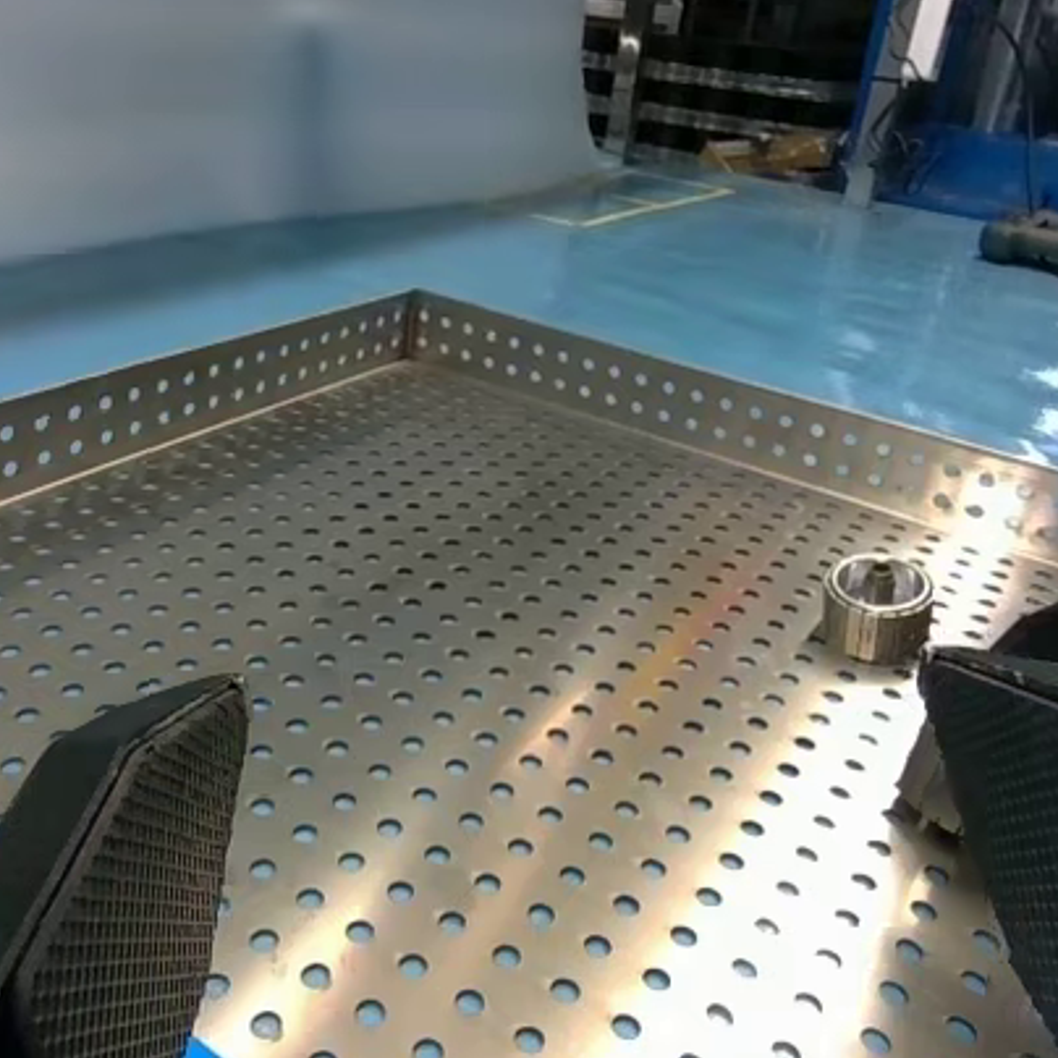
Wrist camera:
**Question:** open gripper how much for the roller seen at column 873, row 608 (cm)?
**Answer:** 3.5 cm.

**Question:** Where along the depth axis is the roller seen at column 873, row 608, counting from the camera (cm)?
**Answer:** 33.2 cm.

